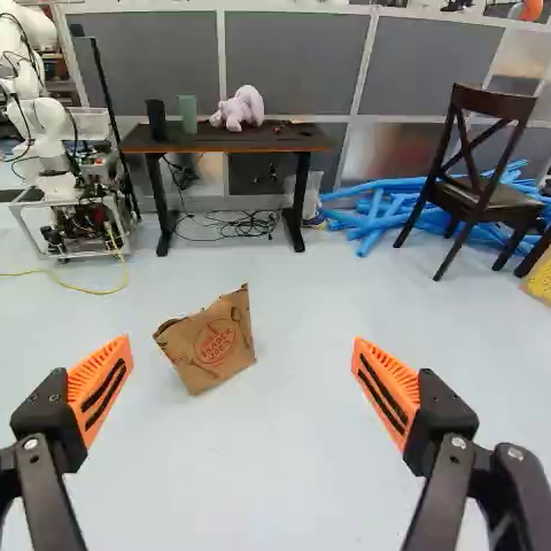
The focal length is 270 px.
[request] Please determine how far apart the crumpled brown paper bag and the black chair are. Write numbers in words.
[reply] One hundred forty-six centimetres
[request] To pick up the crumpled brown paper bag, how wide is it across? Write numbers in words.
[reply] Thirty-two centimetres
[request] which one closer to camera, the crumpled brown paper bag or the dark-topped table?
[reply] The crumpled brown paper bag
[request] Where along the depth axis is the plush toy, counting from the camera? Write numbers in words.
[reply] One hundred fifty-one centimetres
